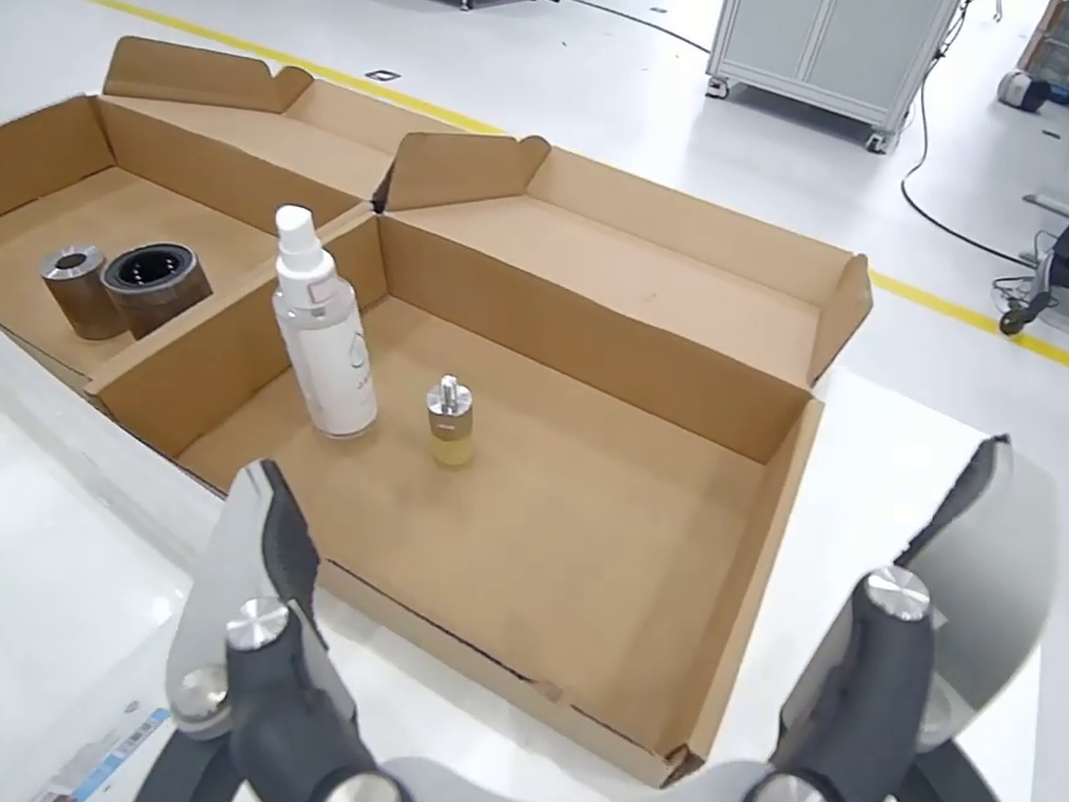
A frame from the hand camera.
breadth of the bottle seen at (323,340) (millimeters): 41
the box seen at (762,535) distance from lens (millimeters): 277
the bottle seen at (323,340) camera range (millimeters): 300
